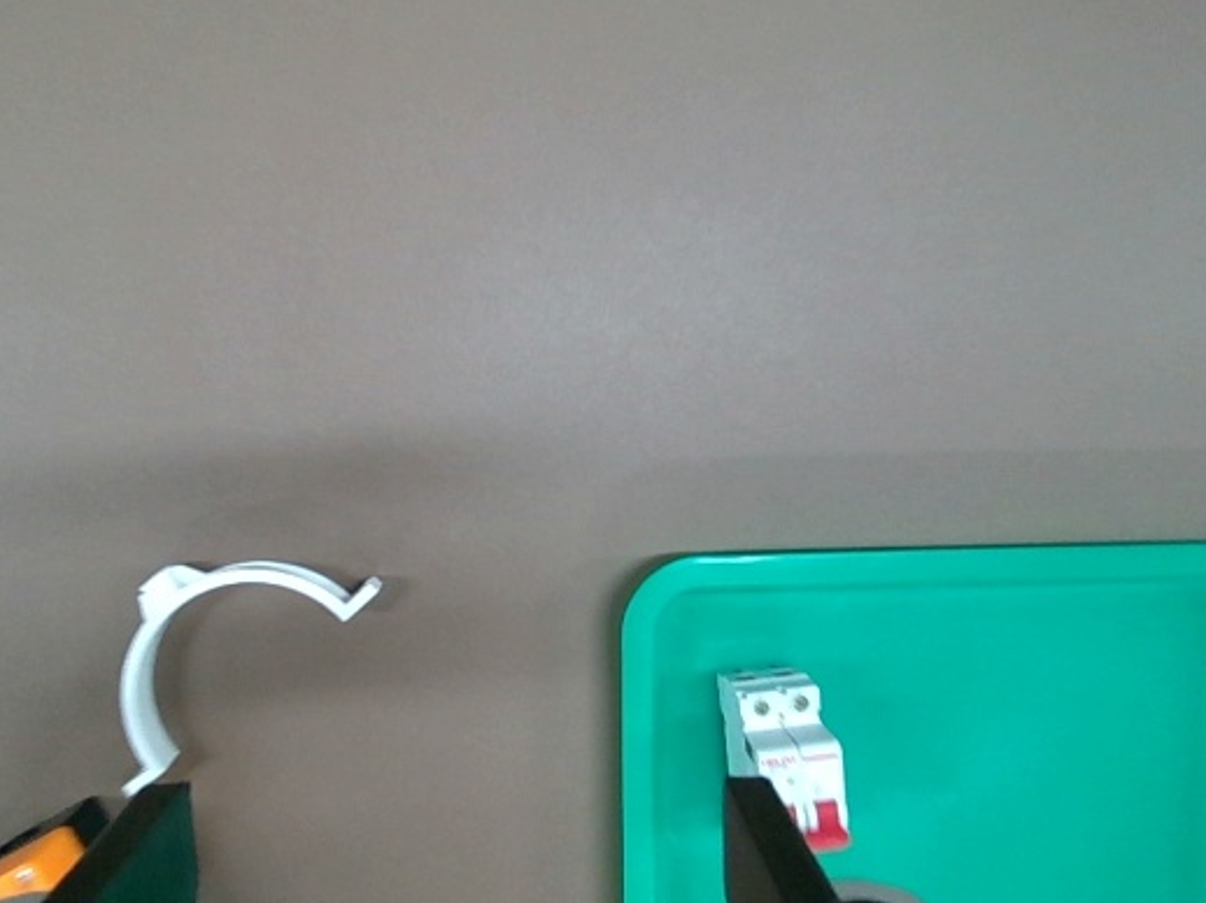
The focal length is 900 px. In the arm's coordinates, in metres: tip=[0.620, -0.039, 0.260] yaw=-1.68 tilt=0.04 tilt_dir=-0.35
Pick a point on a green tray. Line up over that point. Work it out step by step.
Green tray: at (1037, 708)
Where the gripper would land: (484, 548)
Error right in the image: about 0.271 m
Error up in the image: about -0.084 m
Image right, in the arm's axes = (cos(yaw), sin(yaw)) = (cos(-1.68), sin(-1.68)) = (-0.109, -0.994)
Image up, in the arm's axes = (-sin(yaw), cos(yaw)) = (0.994, -0.109)
Move = error right * image right + error up * image up = 0.271 * (-0.109, -0.994) + (-0.084) * (0.994, -0.109) = (-0.113, -0.260) m
Target = tip + move = (0.620, -0.039) + (-0.113, -0.260) = (0.507, -0.299) m
Length of the move = sqrt((-0.113)^2 + (-0.260)^2) = 0.283 m
Lined up to begin with (within 0.02 m)? 0.283 >= 0.02, so no
